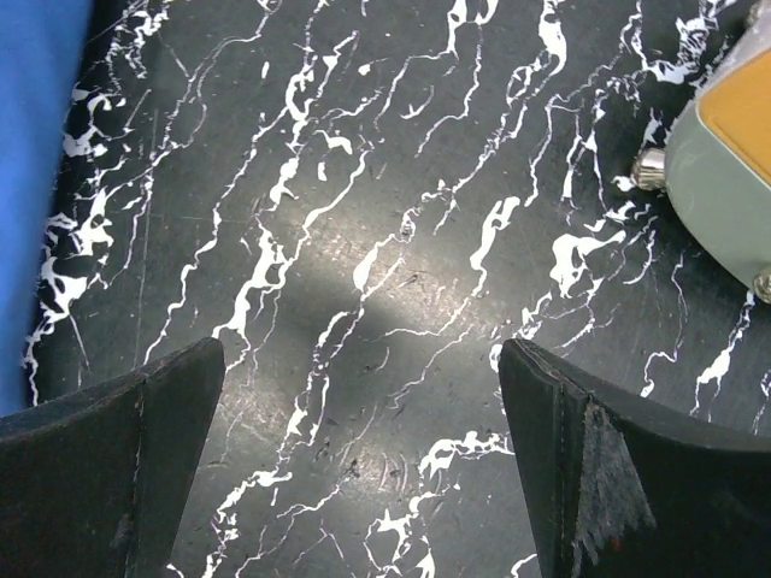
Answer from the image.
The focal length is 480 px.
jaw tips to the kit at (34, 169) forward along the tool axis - 11.3 centimetres.
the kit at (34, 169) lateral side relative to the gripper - Left.
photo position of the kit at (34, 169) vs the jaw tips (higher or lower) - Higher.
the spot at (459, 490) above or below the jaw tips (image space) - Below.
